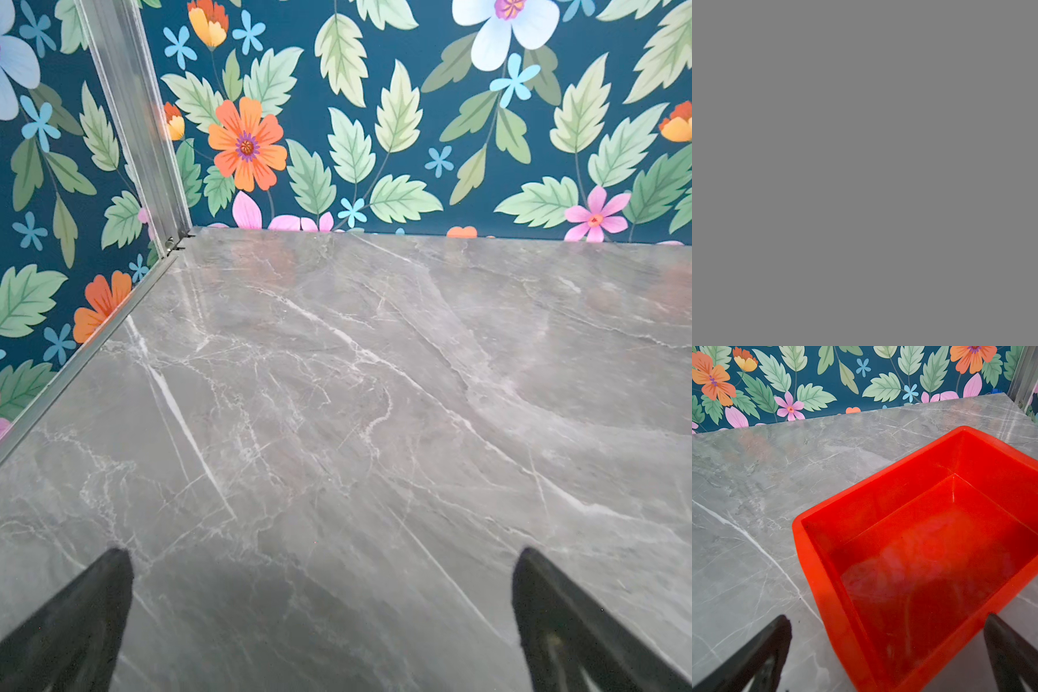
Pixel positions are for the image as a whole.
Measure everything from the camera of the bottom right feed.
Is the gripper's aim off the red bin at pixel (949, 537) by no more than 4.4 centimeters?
no
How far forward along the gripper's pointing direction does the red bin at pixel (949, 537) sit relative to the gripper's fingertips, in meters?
Approximately 0.100 meters.
